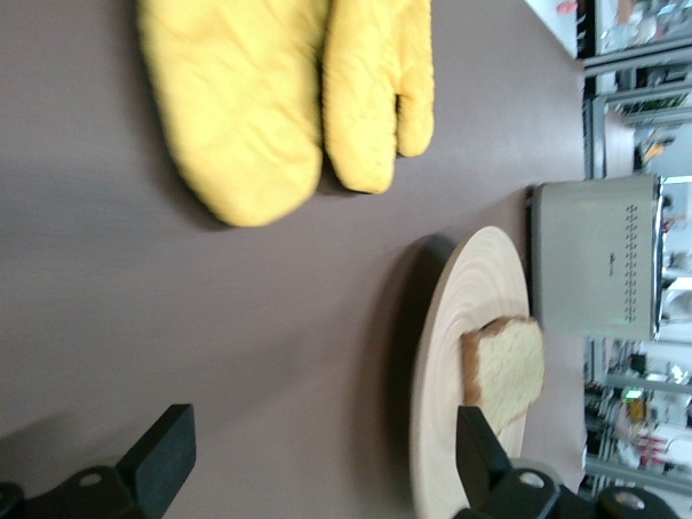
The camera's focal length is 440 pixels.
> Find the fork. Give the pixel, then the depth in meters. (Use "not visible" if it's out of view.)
not visible
> Point to the plate, then give the depth in meters. (Use "not visible" if it's out of view.)
(446, 362), 0.367 meters
